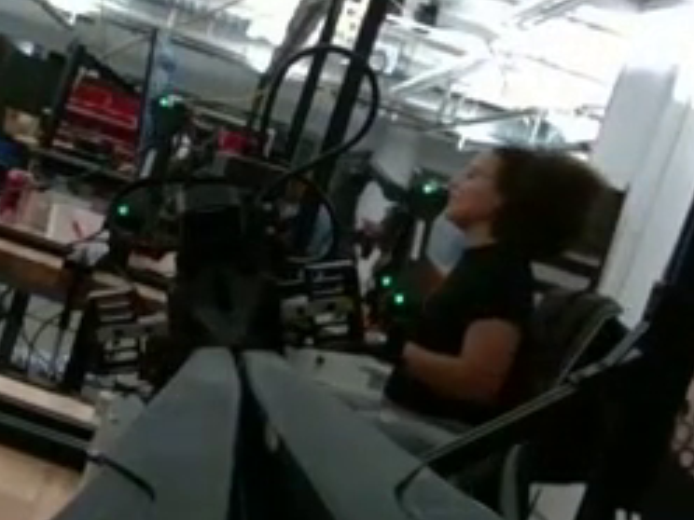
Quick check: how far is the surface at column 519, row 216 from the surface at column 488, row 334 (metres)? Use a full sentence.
distance from the surface at column 519, row 216 to the surface at column 488, row 334 is roughly 0.30 m
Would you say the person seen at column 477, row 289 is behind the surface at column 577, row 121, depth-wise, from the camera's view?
no
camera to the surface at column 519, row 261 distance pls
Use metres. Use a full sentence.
From the lens, the surface at column 519, row 261 is about 2.21 m away.
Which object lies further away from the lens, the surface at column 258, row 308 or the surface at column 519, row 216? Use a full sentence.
Of the surface at column 258, row 308 and the surface at column 519, row 216, the more remote from the camera is the surface at column 519, row 216.
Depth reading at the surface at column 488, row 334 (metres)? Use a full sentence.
The depth of the surface at column 488, row 334 is 2.08 m.
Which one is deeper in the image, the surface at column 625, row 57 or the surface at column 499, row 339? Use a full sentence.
Of the surface at column 499, row 339 and the surface at column 625, row 57, the more distant from the viewpoint is the surface at column 625, row 57.
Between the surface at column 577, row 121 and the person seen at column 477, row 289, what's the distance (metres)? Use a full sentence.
The segment joining the surface at column 577, row 121 and the person seen at column 477, row 289 has a length of 3.59 m.
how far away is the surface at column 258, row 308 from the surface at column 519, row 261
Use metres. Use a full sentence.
distance from the surface at column 519, row 261 to the surface at column 258, row 308 is roughly 1.68 m
